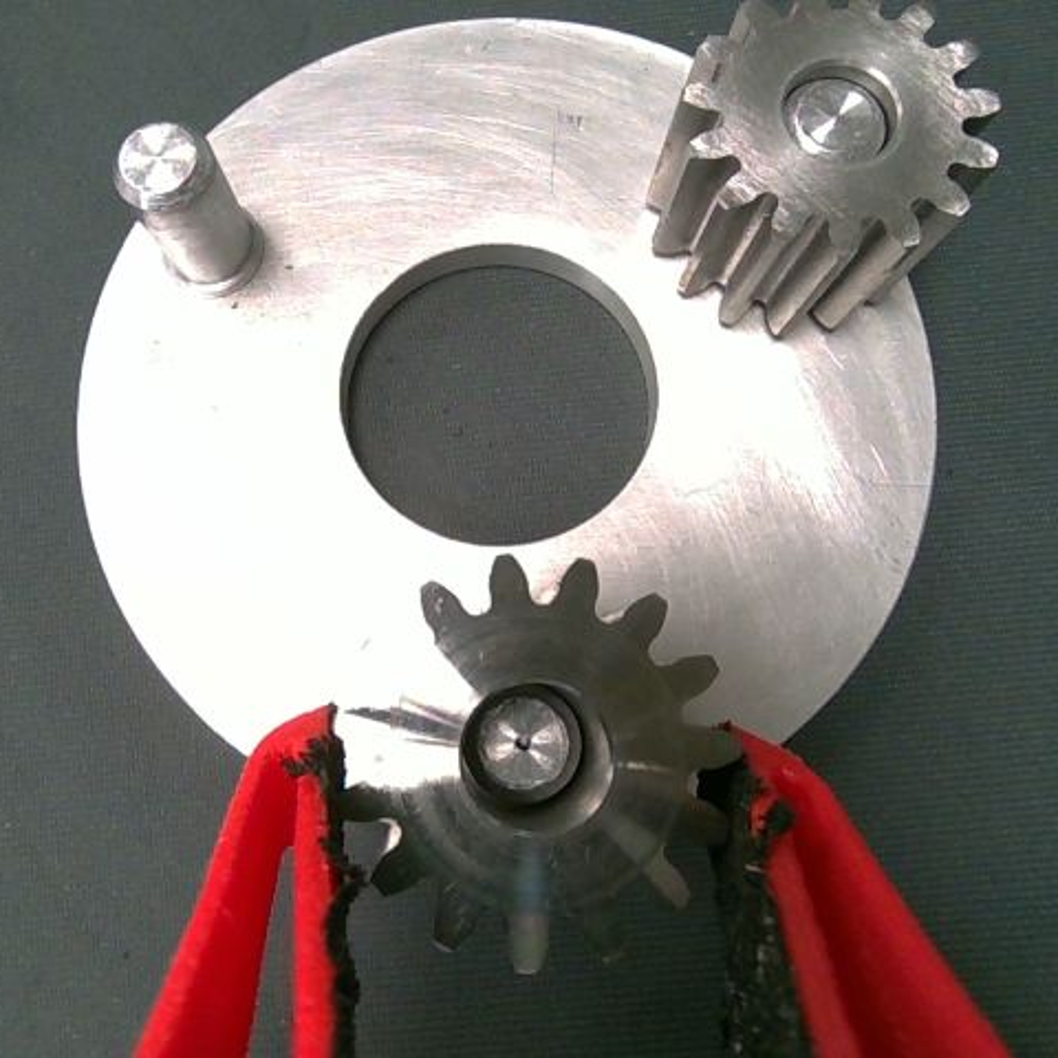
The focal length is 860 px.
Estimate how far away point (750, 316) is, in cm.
13.4
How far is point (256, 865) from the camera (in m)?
0.077
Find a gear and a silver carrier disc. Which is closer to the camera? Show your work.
Gear: at (536, 794), depth ~ 8.3 cm
Silver carrier disc: at (428, 153), depth ~ 14.1 cm
Comparison: 8.3 < 14.1
Closer to the camera: gear
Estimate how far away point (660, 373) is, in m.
0.134
